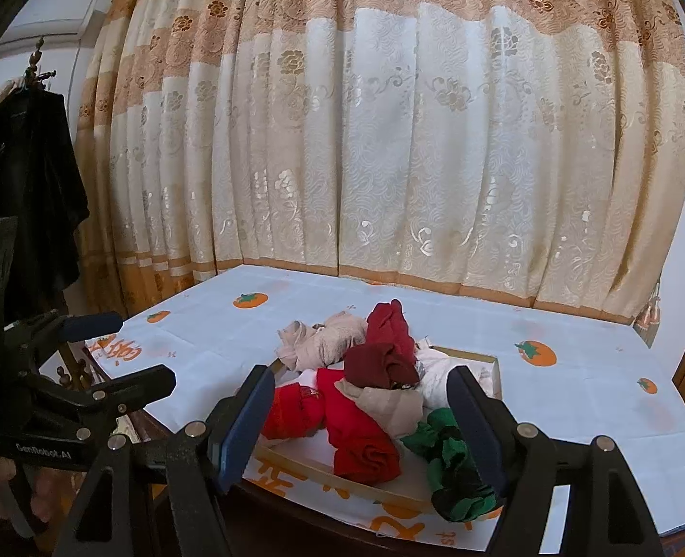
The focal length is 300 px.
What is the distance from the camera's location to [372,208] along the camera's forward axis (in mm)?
685

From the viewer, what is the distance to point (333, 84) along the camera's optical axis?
1.972ft

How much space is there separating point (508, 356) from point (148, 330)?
70.1 cm

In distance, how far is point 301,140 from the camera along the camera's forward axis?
704 millimetres

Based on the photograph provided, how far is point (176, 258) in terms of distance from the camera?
951 mm

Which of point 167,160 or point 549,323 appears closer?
point 549,323

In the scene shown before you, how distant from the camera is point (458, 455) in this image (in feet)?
0.675

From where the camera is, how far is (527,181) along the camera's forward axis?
0.506 meters

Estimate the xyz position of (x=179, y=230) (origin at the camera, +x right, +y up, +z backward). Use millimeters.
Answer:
(-580, 173, -922)

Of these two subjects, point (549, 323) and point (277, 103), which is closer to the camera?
point (549, 323)

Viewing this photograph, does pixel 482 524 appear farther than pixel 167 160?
No

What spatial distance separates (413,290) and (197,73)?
940 mm

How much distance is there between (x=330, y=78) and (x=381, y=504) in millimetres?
795

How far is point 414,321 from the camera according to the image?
0.567 m

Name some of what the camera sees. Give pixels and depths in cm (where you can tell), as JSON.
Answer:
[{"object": "black garment", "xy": [25, 192]}, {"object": "drawer", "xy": [308, 466], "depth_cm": 24.1}]

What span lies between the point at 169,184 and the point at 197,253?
0.273m

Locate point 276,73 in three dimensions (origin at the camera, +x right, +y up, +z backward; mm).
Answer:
(-180, 538, -625)

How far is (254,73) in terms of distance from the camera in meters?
0.627
